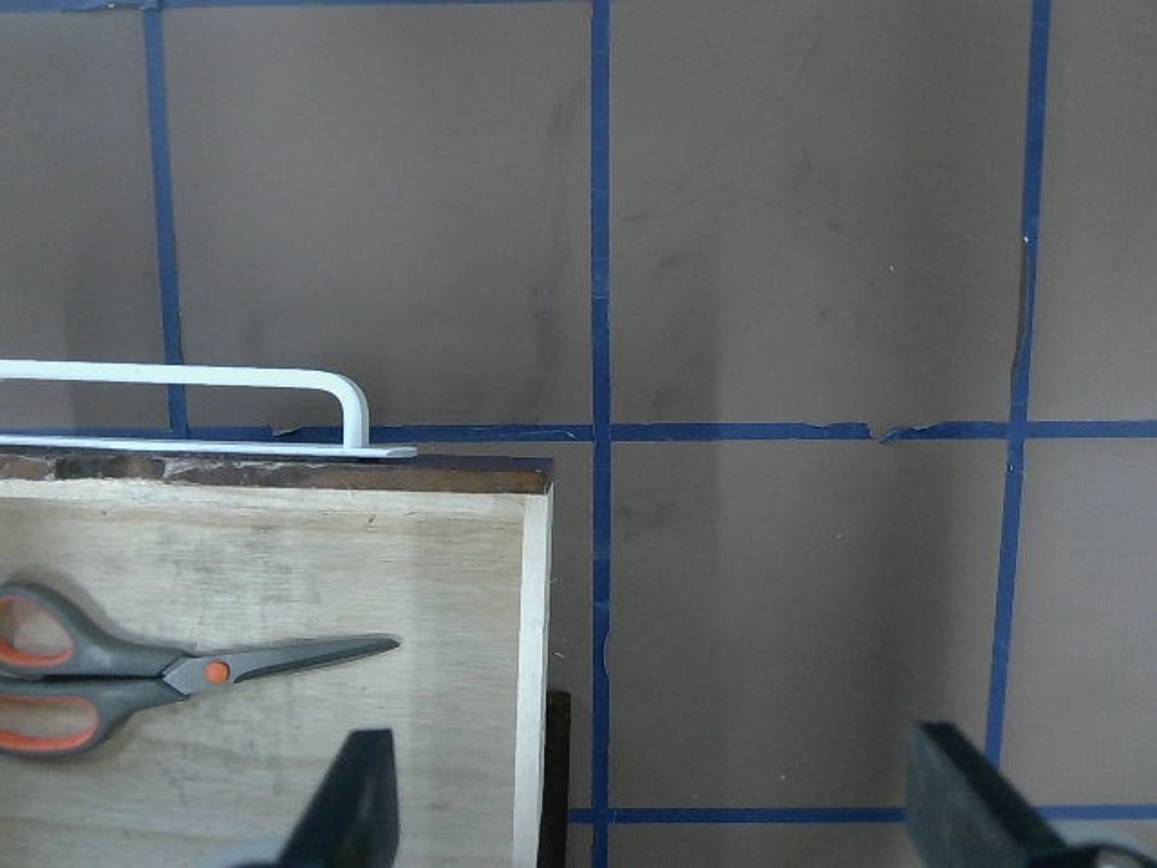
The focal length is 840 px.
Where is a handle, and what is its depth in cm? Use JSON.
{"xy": [49, 718], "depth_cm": 36.5}
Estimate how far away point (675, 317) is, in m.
0.472
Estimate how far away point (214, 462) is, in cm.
30.7
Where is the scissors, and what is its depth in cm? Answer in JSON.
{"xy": [75, 691], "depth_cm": 35.5}
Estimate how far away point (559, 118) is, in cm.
45.8
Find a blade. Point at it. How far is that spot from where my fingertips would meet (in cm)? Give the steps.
Where the fingertips would meet: at (645, 743), depth ≈ 16.0 cm
Blade: at (302, 655), depth ≈ 35.8 cm
Ahead = object depth − fingertip depth = 35.8 − 16.0 = 19.8 cm
Right of the fingertips ≈ -13.3 cm
Down from the fingertips ≈ 3.7 cm
Straight-line distance = √(ahead² + right² + down²) = √(19.8² + (-13.3)² + 3.7²) = 24.1 cm
